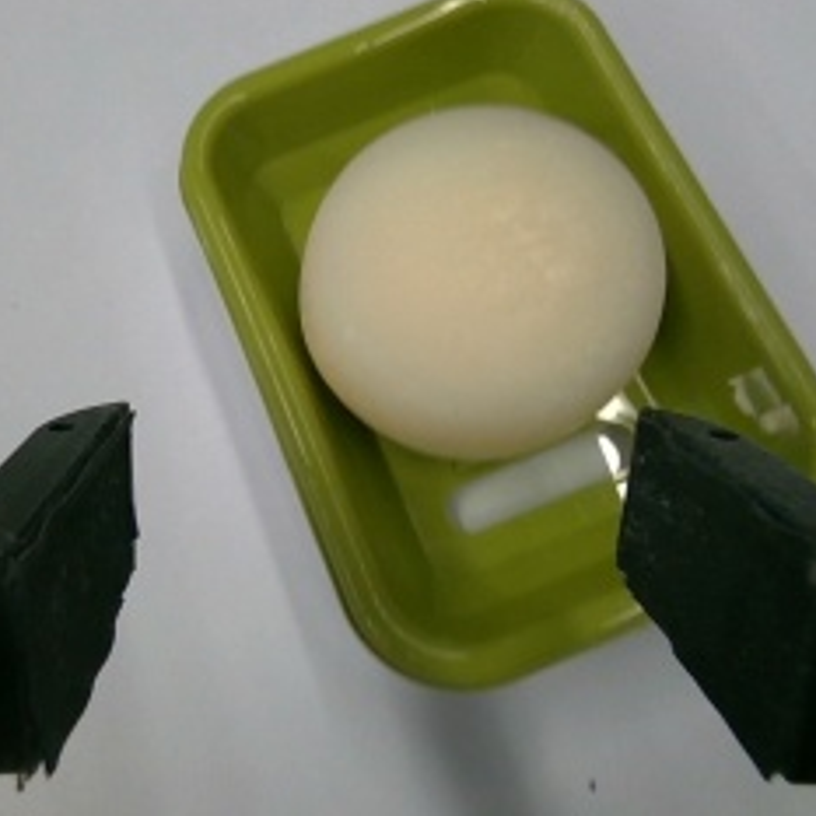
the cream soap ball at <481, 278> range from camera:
0.129 meters
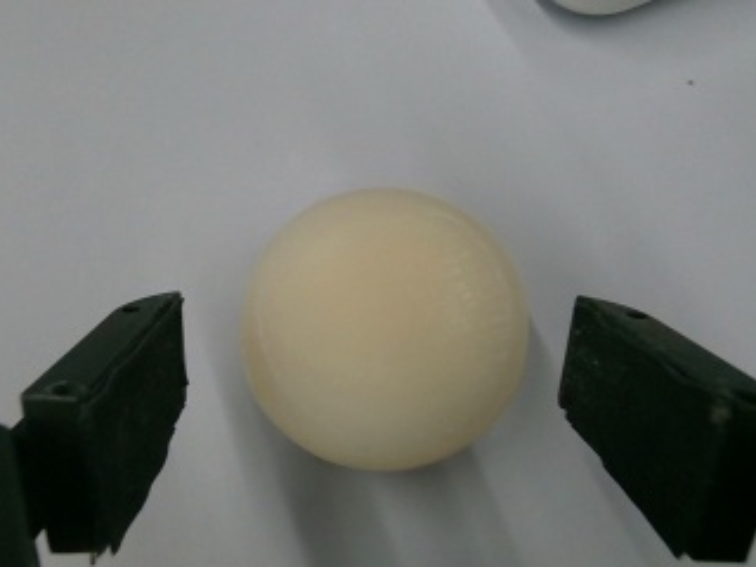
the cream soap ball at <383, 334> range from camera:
0.108 meters
